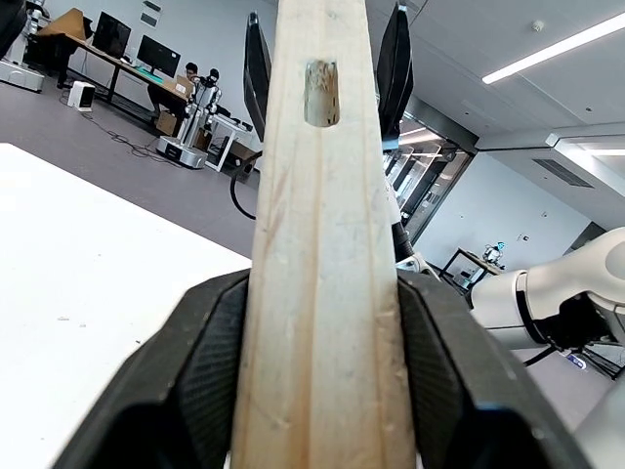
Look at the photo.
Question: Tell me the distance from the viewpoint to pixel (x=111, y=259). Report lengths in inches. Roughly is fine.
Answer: 16

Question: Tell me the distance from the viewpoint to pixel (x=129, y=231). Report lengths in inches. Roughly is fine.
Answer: 19

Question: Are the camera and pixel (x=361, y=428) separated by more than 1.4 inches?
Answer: Yes.

